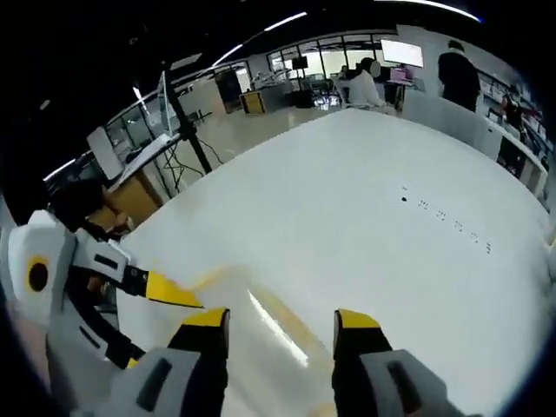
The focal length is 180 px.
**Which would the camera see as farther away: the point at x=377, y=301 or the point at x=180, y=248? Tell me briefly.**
It would be the point at x=180, y=248.

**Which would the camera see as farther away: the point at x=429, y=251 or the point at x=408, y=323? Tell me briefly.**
It would be the point at x=429, y=251.

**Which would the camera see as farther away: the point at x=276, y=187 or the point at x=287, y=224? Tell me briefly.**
It would be the point at x=276, y=187.

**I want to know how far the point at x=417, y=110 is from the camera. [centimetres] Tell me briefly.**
Depth: 53.8 centimeters.

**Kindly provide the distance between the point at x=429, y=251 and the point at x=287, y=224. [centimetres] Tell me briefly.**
About 22.1 centimeters.

